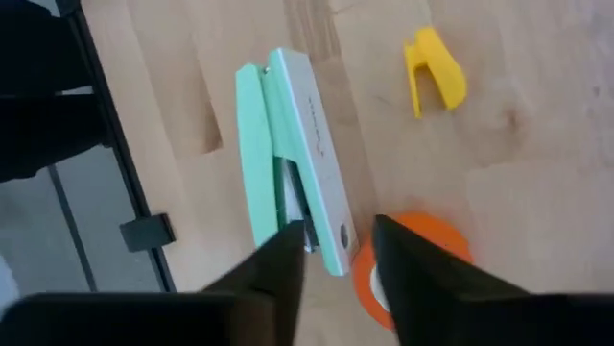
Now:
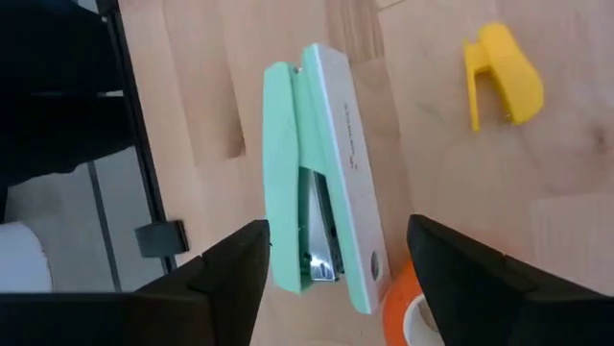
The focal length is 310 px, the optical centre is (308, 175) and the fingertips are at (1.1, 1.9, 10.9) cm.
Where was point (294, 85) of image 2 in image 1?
[263, 84]
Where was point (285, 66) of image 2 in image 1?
[254, 68]
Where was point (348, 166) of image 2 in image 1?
[315, 153]
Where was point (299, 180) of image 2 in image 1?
[274, 168]
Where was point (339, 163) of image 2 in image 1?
[307, 151]
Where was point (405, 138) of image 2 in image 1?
[363, 126]
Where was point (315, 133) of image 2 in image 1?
[285, 126]
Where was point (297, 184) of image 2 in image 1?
[273, 171]
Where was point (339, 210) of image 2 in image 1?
[311, 192]
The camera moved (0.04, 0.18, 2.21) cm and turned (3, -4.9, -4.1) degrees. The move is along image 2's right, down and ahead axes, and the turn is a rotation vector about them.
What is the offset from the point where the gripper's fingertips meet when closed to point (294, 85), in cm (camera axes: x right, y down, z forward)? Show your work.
Same point in image 1: (263, 84)
Lens distortion: small
Without the rotation = (263, 84) rotated by (-3, 4.9, 4.1) degrees = (296, 100)
Disparity in y = 100 − 85 = 15 px
Pixels from centre = 100 − 175 = -75 px
Depth = (focal length × move down − pixels from centre × move ahead) ÷ disparity = (310 × 0.18 − (-75) × 2.21) ÷ 15 = (55.8 − (-165.75)) ÷ 15 = 221.55 ÷ 15 = 14.8 cm
Right of the camera = (x − centre x) × depth ÷ focal length = (294 − 308) × 14.8 ÷ 310 = -0.7 cm
Down from the camera = (y − centre y) × depth ÷ focal length = (85 − 175) × 14.8 ÷ 310 = -4.3 cm
From the fingertips = (right, down, depth) − fingertips = (-0.7, -4.3, 14.8) − (1.1, 1.9, 10.9) = (-1.8, -6.2, 3.9) cm
If I closed now, would that point be between the fingertips? no
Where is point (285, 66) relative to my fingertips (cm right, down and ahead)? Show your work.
Same point in image 1: (254, 68)
Lens distortion: small
Without the rotation = (254, 68) rotated by (-3, 4.9, 4.1) degrees = (289, 84)
Disparity in y = 84 − 66 = 18 px
Pixels from centre = 84 − 175 = -91 px
Depth = (focal length × move down − pixels from centre × move ahead) ÷ disparity = (310 × 0.18 − (-91) × 2.21) ÷ 18 = (55.8 − (-201.11)) ÷ 18 = 256.91 ÷ 18 = 14.3 cm
Right of the camera = (x − centre x) × depth ÷ focal length = (285 − 308) × 14.3 ÷ 310 = -1.1 cm
Down from the camera = (y − centre y) × depth ÷ focal length = (66 − 175) × 14.3 ÷ 310 = -5.0 cm
From the fingertips = (right, down, depth) − fingertips = (-1.1, -5.0, 14.3) − (1.1, 1.9, 10.9) = (-2.2, -6.9, 3.4) cm
If I closed now, would that point be between the fingertips? no
